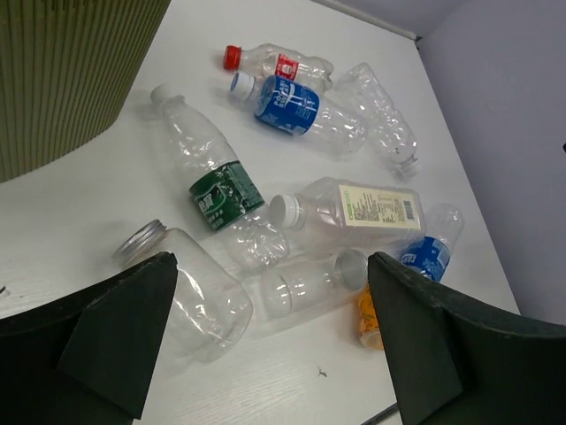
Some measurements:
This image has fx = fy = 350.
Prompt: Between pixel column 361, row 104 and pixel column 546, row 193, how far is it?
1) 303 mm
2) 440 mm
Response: 2) 440 mm

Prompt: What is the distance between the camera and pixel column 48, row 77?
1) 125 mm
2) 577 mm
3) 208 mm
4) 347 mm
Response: 3) 208 mm

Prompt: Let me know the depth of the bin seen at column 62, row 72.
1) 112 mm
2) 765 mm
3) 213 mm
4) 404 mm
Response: 3) 213 mm

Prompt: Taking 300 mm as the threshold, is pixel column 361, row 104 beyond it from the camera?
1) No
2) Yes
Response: 2) Yes

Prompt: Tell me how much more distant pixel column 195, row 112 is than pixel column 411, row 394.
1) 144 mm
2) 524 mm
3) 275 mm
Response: 3) 275 mm

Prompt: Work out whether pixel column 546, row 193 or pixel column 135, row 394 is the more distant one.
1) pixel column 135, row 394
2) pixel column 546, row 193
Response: 2) pixel column 546, row 193

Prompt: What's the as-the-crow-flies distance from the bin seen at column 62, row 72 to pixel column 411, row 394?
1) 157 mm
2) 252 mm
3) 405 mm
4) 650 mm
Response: 2) 252 mm

